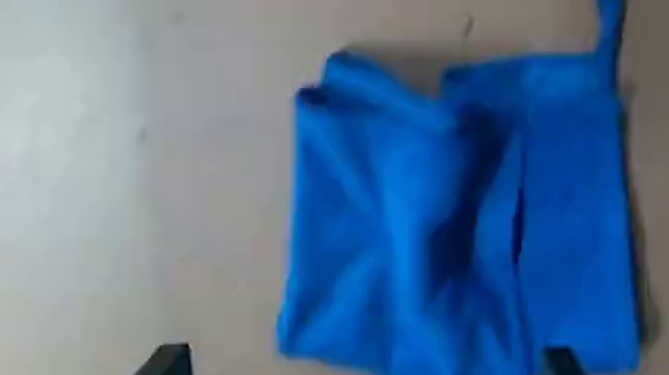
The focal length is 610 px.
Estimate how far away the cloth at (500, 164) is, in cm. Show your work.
Actual size ≈ 13.5 cm
Edges: (295, 173), (623, 159)
Size in the image = √((623 − 295)² + (173 − 159)²) = 328 px
Distance from the camera = focal length × actual size / size in the image = 610 × 13.5 / 328 = 25.1 cm
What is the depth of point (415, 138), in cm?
22.8
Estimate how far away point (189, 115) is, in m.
0.261
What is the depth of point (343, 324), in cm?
27.1
